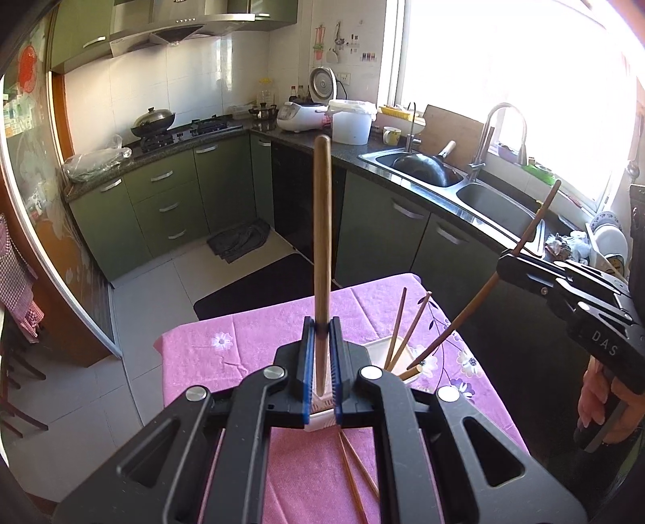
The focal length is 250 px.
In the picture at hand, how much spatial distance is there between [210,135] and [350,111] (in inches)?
34.81

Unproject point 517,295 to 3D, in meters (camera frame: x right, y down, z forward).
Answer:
(0.620, 0.098, 0.594)

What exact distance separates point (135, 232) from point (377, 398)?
1.75 meters

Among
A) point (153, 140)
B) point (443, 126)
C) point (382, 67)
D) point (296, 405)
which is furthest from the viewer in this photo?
point (153, 140)

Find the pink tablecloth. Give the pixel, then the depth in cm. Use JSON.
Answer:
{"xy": [226, 363], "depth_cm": 40.3}

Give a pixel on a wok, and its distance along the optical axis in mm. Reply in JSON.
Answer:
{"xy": [427, 169], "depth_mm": 901}

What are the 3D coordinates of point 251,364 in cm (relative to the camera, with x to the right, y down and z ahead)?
(-12.3, 17.9, 40.7)

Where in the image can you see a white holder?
(373, 351)

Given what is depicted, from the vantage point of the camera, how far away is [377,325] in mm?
483

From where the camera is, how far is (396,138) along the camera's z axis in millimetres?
1170

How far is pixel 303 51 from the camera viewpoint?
4.455ft

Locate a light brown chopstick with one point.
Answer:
(323,222)

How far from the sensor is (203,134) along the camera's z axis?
1.34m

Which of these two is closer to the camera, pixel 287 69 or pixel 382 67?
pixel 382 67

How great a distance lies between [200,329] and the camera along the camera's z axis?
0.45 m

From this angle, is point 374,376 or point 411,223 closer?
point 374,376

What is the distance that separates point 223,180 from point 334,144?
2.799 ft

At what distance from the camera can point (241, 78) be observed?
5.230ft

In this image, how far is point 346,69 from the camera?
1264mm

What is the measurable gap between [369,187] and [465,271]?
48.0 cm

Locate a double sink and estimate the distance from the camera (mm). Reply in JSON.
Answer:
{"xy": [476, 190], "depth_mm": 919}

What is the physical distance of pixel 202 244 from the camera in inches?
69.52
